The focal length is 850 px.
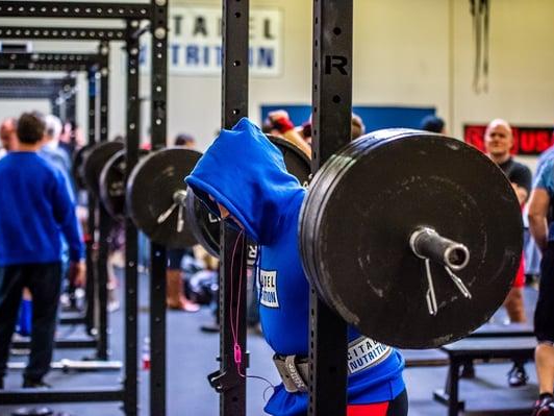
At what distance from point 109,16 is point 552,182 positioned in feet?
6.89

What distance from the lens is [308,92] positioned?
11851mm

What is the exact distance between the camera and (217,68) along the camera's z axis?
37.9 ft

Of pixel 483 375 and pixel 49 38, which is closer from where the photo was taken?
pixel 49 38

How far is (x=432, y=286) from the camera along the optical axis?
54.7 inches

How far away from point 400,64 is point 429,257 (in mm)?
10900

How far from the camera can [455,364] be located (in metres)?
4.22

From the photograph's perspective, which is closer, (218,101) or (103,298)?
(103,298)

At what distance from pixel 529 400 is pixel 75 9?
122 inches

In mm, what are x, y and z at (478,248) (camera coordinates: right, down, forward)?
(332, 67, 1409)

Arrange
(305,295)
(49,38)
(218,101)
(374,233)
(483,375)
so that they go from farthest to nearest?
(218,101) > (483,375) > (49,38) > (305,295) > (374,233)

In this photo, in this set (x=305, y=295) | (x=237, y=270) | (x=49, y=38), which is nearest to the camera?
(x=305, y=295)

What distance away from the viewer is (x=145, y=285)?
9738 millimetres

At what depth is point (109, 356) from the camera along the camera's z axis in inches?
230

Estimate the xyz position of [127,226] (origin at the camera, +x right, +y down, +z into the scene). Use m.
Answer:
(-0.69, 0.09, 3.95)

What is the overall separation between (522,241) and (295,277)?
56 centimetres

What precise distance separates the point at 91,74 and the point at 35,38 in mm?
1699

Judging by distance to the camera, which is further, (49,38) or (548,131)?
(548,131)

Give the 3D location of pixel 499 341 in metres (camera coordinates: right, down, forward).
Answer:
(1.16, 0.70, 4.48)

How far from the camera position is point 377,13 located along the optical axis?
11.8 meters

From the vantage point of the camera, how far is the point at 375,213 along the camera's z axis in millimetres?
1355

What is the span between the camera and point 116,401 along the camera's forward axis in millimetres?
4372

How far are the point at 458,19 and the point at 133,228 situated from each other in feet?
29.8
